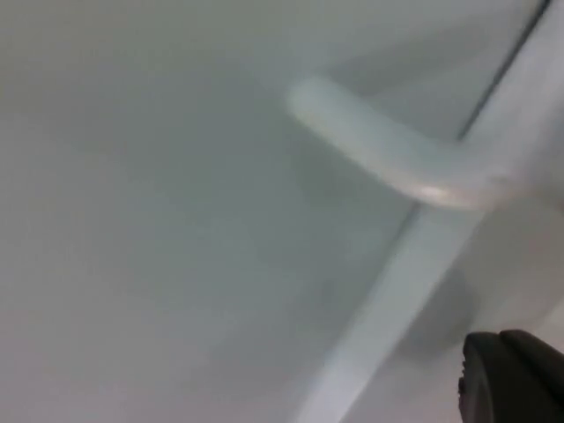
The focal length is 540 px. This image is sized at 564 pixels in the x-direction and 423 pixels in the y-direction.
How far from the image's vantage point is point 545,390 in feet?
0.301

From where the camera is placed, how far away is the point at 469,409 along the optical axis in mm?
115
